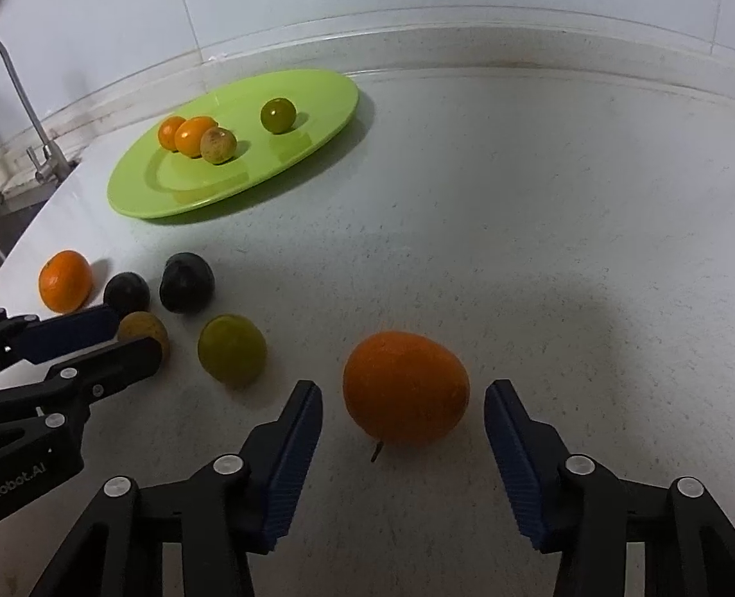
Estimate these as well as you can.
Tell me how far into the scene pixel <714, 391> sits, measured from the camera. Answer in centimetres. 11.3 centimetres.
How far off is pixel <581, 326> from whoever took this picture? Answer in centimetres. 14.6 centimetres.
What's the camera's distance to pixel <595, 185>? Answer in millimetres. 199 millimetres.
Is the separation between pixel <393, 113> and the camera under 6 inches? No.
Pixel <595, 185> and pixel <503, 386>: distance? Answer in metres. 0.164 metres.
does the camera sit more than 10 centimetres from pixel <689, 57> Yes.
